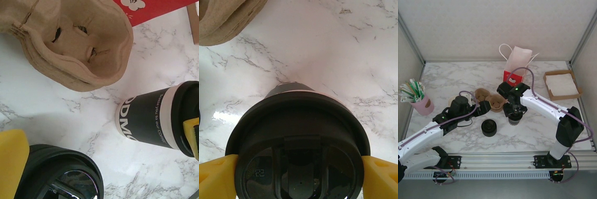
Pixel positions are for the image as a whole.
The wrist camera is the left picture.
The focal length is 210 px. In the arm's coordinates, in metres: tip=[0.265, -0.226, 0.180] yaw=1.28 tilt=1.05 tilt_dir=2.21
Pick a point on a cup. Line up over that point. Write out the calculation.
Cup: at (156, 116)
Spot straight below the gripper: (13, 134)
Gap right in the image ≈ 0.125 m
Gap up in the image ≈ 0.022 m
Image right, in the arm's axes = (cos(yaw), sin(yaw)) = (cos(1.28), sin(1.28)) = (0.287, 0.958)
Image up, in the arm's axes = (-sin(yaw), cos(yaw)) = (-0.958, 0.287)
Move = gap right × image right + gap up × image up = 0.125 × (0.287, 0.958) + 0.022 × (-0.958, 0.287) = (0.015, 0.126) m
New position = tip + move = (0.265, -0.226) + (0.015, 0.126) = (0.280, -0.100) m
Length of the move = √(0.015² + 0.126²) = 0.127 m
Lined up before the move (within 0.02 m)? 0.127 ≥ 0.02, so no
